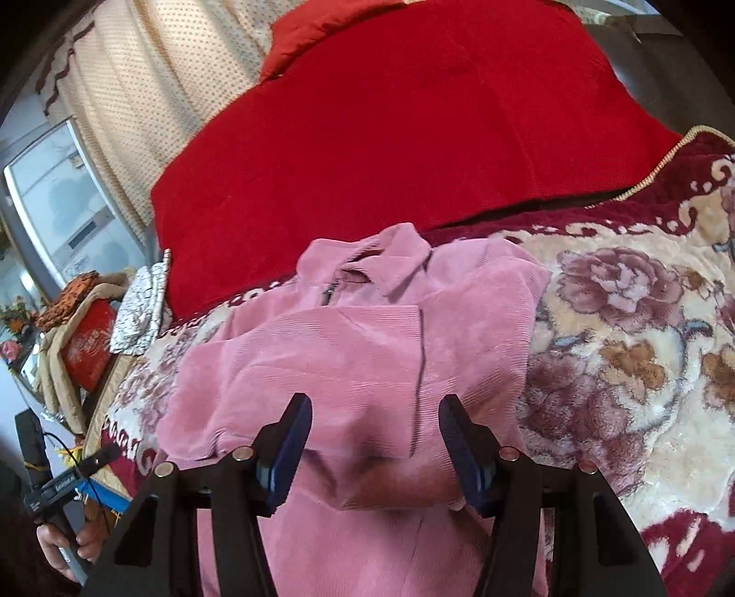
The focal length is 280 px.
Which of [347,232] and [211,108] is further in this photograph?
[211,108]

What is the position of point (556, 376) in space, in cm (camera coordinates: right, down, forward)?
(12.4, 3.6, 15.7)

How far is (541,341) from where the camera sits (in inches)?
7.17

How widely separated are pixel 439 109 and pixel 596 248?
0.329 metres

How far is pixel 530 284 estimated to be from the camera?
19.6cm

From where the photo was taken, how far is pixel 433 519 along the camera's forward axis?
0.410 feet

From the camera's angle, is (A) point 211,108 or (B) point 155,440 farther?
(A) point 211,108

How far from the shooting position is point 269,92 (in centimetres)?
47.0

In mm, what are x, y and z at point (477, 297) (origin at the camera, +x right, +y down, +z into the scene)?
(76, -19, 194)

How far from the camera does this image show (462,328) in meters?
0.189

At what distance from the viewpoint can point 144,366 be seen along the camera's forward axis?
0.557 meters

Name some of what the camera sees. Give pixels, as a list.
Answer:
- floral blanket (620, 330)
- pink corduroy jacket (368, 349)

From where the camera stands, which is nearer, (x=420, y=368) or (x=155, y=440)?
(x=420, y=368)

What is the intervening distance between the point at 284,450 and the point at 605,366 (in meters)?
0.194

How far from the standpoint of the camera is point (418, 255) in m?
0.291

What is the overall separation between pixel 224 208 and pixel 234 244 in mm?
108

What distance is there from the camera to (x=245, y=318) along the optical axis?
37.1 centimetres

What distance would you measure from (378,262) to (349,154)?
0.964 ft
